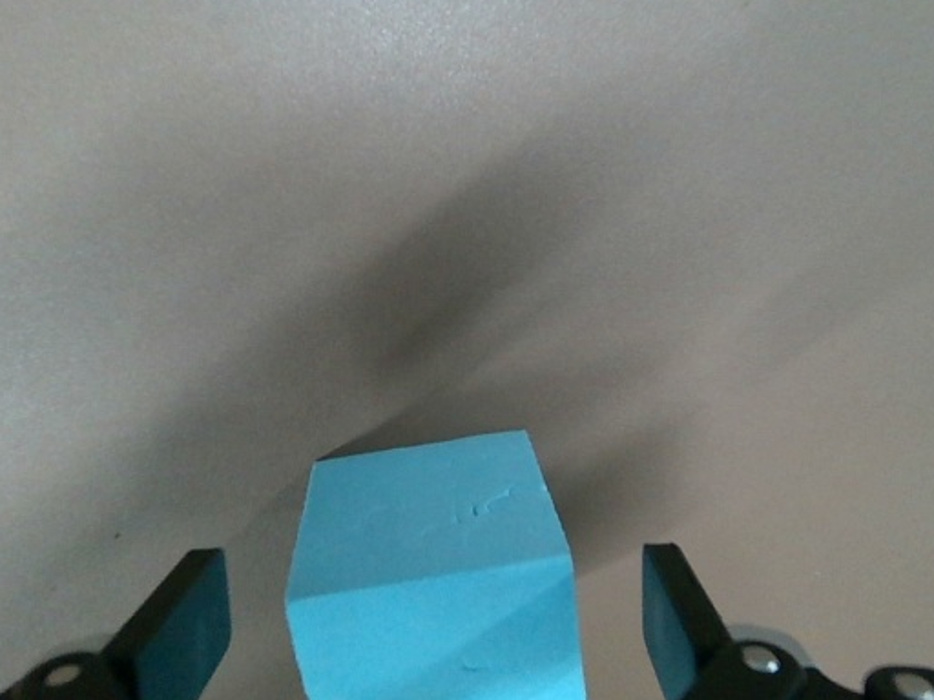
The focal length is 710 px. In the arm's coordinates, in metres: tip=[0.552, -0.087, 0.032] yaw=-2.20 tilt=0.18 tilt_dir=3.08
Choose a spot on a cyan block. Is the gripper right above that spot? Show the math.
Cyan block: at (433, 591)
Going straight down, the gripper lands at: (437, 554)
Error right in the picture ~ -0.002 m
Error up in the picture ~ 0.002 m
Picture right, in the arm's axes = (cos(yaw), sin(yaw)) = (cos(-2.20), sin(-2.20)) = (-0.589, -0.808)
Picture up, in the arm's axes = (-sin(yaw), cos(yaw)) = (0.808, -0.589)
Move = error right * picture right + error up * picture up = -0.002 * (-0.589, -0.808) + 0.002 * (0.808, -0.589) = (0.003, 0.000) m
Goal = tip + move = (0.552, -0.087) + (0.003, 0.000) = (0.555, -0.087) m
Length of the move = sqrt(0.003**2 + 0.000**2) = 0.003 m
Lined up (within 0.02 m)? 0.003 < 0.02, so yes
